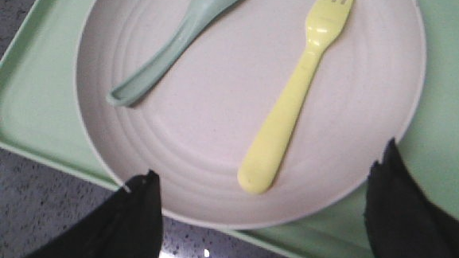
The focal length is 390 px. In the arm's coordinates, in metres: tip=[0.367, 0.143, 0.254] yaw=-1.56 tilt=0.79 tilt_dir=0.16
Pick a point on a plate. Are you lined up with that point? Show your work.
Plate: at (192, 130)
Going straight down, the gripper lands at: (295, 234)
Gap right in the image ≈ -0.064 m
Gap up in the image ≈ 0.066 m
Image right, in the arm's axes = (cos(yaw), sin(yaw)) = (cos(-1.56), sin(-1.56)) = (0.011, -1.000)
Image up, in the arm's axes = (-sin(yaw), cos(yaw)) = (1.000, 0.011)
Move = gap right × image right + gap up × image up = -0.064 × (0.011, -1.000) + 0.066 × (1.000, 0.011) = (0.065, 0.065) m
New position = tip + move = (0.367, 0.143) + (0.065, 0.065) = (0.432, 0.208) m
Distance to move = √(0.065² + 0.065²) = 0.092 m
Lined up (within 0.02 m)? 0.092 ≥ 0.02, so no
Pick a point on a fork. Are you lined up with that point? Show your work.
Fork: at (328, 15)
Going straight down, the gripper lands at: (295, 234)
Gap right in the image ≈ 0.033 m
Gap up in the image ≈ 0.141 m
Image right, in the arm's axes = (cos(yaw), sin(yaw)) = (cos(-1.56), sin(-1.56)) = (0.011, -1.000)
Image up, in the arm's axes = (-sin(yaw), cos(yaw)) = (1.000, 0.011)
Move = gap right × image right + gap up × image up = 0.033 × (0.011, -1.000) + 0.141 × (1.000, 0.011) = (0.141, -0.031) m
New position = tip + move = (0.367, 0.143) + (0.141, -0.031) = (0.508, 0.112) m
Distance to move = √(0.141² + (-0.031)²) = 0.144 m
Lined up (within 0.02 m)? 0.144 ≥ 0.02, so no
